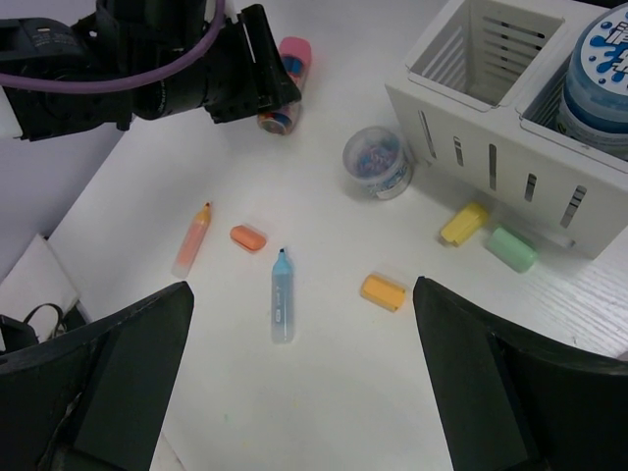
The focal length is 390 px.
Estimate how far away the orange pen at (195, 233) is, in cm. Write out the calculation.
True span ≈ 10.4 cm
Edge pixels: (177, 277), (209, 203)
Span in pixels = √((209 - 177)² + (277 - 203)²) = 81 px
Depth = focal length · true span / span in pixels = 390 · 10.4 / 81 = 50.1 cm
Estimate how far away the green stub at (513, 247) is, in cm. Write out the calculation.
True span ≈ 2.4 cm
Edge pixels: (504, 262), (519, 239)
Span in pixels = √((519 - 504)² + (262 - 239)²) = 27 px
Depth = focal length · true span / span in pixels = 390 · 2.4 / 27 = 34.7 cm
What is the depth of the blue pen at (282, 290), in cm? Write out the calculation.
True span ≈ 10.2 cm
Edge pixels: (282, 249), (282, 342)
Span in pixels = 342 - 249 = 93 px
Depth = focal length · true span / span in pixels = 390 · 10.2 / 93 = 42.8 cm
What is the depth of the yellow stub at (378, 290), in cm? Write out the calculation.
True span ≈ 4.0 cm
Edge pixels: (364, 283), (402, 302)
Span in pixels = √((402 - 364)² + (302 - 283)²) = 42 px
Depth = focal length · true span / span in pixels = 390 · 4.0 / 42 = 37.1 cm
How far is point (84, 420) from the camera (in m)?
0.080
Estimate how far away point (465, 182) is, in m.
0.383
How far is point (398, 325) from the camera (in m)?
0.370
